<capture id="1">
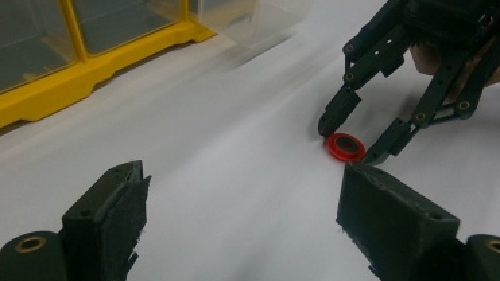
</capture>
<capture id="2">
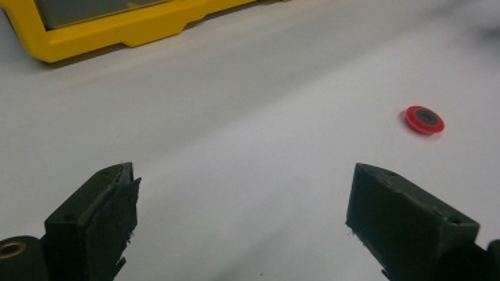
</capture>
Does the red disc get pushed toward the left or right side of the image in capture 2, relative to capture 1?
right
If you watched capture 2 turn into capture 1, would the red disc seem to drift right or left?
left
